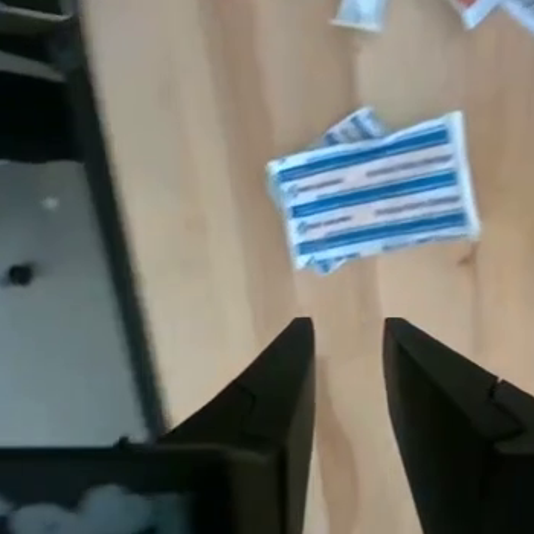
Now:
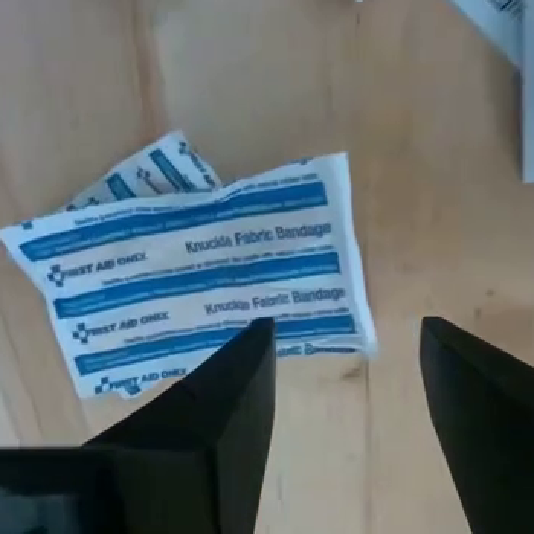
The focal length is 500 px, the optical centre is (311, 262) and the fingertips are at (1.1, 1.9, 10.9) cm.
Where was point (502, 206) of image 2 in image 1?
out of view
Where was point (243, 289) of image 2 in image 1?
[398, 199]
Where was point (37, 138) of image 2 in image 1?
[291, 112]
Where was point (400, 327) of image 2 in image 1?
[496, 229]
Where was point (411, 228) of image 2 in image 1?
[502, 163]
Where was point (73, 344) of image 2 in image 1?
[297, 234]
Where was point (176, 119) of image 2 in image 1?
[366, 102]
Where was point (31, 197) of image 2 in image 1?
[285, 144]
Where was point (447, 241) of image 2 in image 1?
[526, 169]
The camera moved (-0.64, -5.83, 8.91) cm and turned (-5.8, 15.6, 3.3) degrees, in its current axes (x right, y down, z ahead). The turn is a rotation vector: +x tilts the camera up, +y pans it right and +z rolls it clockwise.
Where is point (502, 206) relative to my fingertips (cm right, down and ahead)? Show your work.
In image 1: out of view, so can't triangulate
Estimated depth ≈ 12.2 cm
Right of the camera = (x − centre x) × depth / focal length = (502 − 311) × 12.2 / 500 = 4.7 cm
Down from the camera = (y − centre y) × depth / focal length = (206 − 262) × 12.2 / 500 = -1.4 cm
Offset = (right, down, depth) − fingertips = (4.7, -1.4, 12.2) − (1.1, 1.9, 10.9) = (3.6, -3.3, 1.3) cm
Between the fingers? no
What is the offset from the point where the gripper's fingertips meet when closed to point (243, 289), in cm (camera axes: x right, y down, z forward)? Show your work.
In image 1: (398, 199)
Lens distortion: small
With the camera's turn undone = (398, 199) rotated by (5.8, -15.6, -3.3) degrees = (256, 146)
Disparity in y = 146 − 289 = -143 px
Pixels from centre = 146 − 262 = -116 px
Depth = (focal length × move down − pixels from centre × move ahead) / disparity = (500 × (-5.83) − (-116) × 8.91) / (-143) = (-2915 − (-1033.56)) / (-143) = -1881.44 / (-143) = 13.2 cm
Right of the camera = (x − centre x) × depth / focal length = (243 − 311) × 13.2 / 500 = -1.8 cm
Down from the camera = (y − centre y) × depth / focal length = (289 − 262) × 13.2 / 500 = 0.7 cm
Offset = (right, down, depth) − fingertips = (-1.8, 0.7, 13.2) − (1.1, 1.9, 10.9) = (-2.9, -1.2, 2.3) cm
Between the fingers? no
